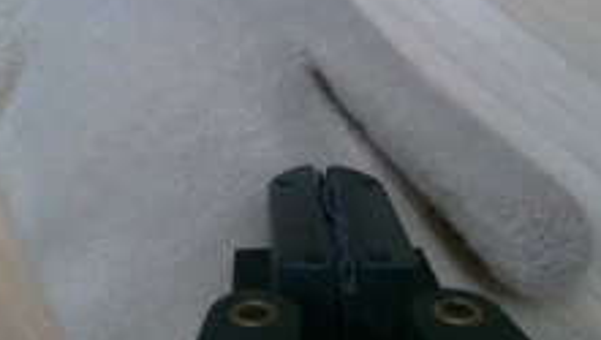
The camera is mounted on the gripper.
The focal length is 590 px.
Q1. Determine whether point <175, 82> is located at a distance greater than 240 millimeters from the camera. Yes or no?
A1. No

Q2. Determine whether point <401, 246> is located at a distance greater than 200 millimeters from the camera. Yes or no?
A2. No

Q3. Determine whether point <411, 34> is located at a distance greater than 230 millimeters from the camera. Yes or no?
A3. No

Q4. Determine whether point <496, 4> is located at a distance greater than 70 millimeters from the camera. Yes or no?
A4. Yes

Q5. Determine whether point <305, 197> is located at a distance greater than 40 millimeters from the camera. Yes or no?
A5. Yes

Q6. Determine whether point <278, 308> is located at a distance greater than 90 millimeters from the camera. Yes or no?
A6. No

